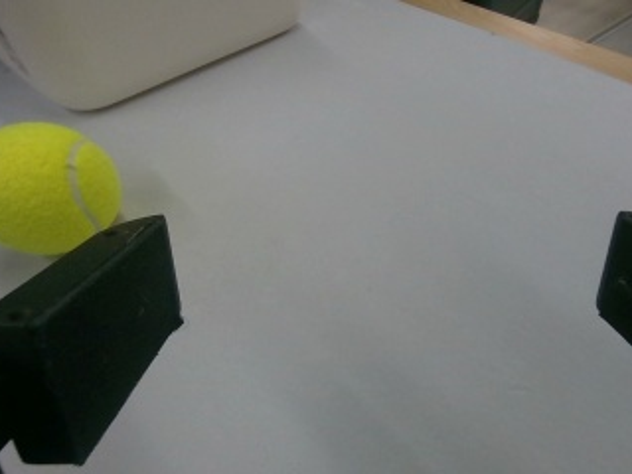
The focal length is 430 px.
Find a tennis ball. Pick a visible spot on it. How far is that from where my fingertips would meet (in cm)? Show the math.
Where the fingertips would meet: at (390, 261), depth: about 11.2 cm
Tennis ball: at (38, 190), depth: about 19.0 cm
Ahead = object depth - fingertip depth = 19.0 - 11.2 = 7.8 cm
Right of the fingertips: about -15.1 cm
Down from the fingertips: about -2.7 cm
Straight-line distance = sqrt(ahead^2 + right^2 + down^2) = sqrt(7.8^2 + (-15.1)^2 + (-2.7)^2) = 17.2 cm
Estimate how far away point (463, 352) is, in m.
0.195
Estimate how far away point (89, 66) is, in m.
0.295
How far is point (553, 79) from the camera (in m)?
0.361
